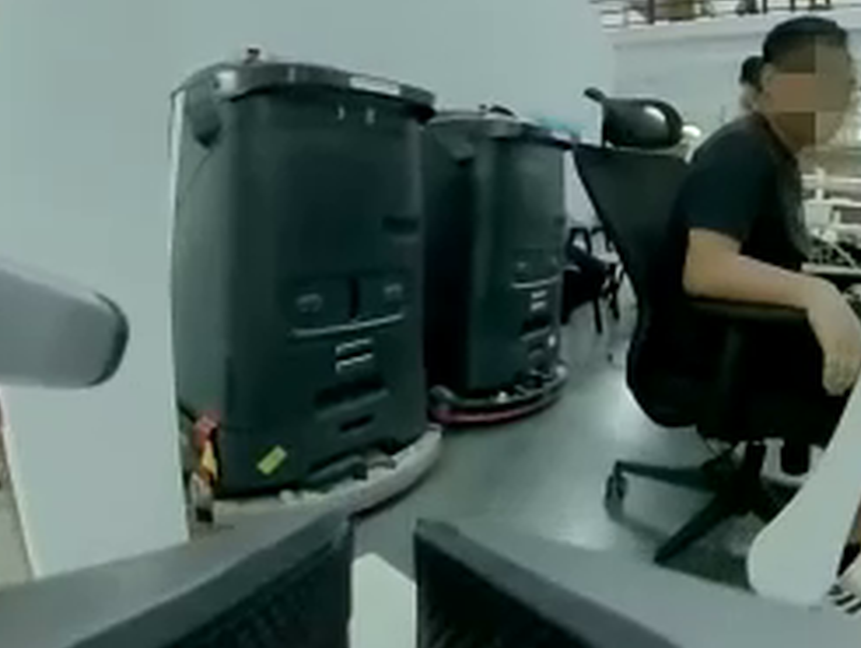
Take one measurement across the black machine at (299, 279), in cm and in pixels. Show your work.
Real size ≈ 88.8 cm
Endpoints: (295, 490), (305, 66)
Size in pixels = √((305 − 295)² + (490 − 66)²) = 424 px
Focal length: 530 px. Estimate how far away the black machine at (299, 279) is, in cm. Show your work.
Depth = focal length × real size / size in pixels = 530 × 88.8 / 424 = 111.0 cm
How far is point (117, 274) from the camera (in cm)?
67.0
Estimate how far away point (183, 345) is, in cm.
115.0
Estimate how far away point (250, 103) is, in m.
1.00
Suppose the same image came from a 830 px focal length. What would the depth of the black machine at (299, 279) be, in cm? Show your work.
Depth = focal length × real size / size in pixels = 830 × 88.8 / 424 = 173.8 cm
